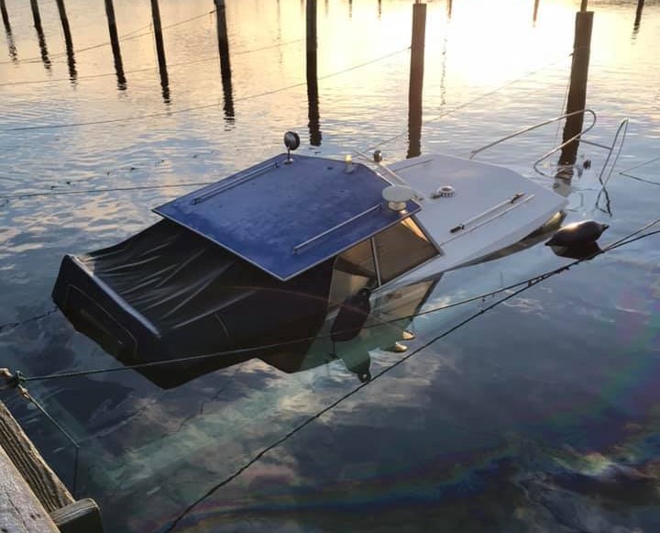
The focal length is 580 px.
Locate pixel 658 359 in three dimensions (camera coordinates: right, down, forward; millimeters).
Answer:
(4563, 1286, 8023)

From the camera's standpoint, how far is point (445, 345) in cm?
839

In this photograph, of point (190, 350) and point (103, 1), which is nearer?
point (190, 350)

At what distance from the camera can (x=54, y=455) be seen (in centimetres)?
637

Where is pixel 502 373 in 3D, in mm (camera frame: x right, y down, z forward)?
(2328, 1445, 7785)

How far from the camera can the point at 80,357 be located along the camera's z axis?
785cm

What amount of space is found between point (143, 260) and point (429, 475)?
4.93 meters

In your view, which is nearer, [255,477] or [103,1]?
[255,477]

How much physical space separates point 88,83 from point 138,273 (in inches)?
1022

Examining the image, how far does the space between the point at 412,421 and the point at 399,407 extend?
0.94 feet

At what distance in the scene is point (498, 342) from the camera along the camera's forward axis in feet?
27.8

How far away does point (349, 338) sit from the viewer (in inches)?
319

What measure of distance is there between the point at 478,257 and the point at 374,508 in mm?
5016

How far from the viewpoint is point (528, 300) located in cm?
957

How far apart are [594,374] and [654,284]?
3180 mm

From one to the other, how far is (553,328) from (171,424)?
5713 millimetres

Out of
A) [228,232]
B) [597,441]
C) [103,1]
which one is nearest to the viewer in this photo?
[597,441]

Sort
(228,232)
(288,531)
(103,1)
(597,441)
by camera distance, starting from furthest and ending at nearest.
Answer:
(103,1)
(228,232)
(597,441)
(288,531)

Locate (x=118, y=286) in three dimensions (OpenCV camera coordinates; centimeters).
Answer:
(-286, 27, 782)

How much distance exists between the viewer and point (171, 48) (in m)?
42.0

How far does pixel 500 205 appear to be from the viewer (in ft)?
33.9

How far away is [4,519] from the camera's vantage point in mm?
1947

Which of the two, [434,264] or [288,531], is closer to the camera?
[288,531]
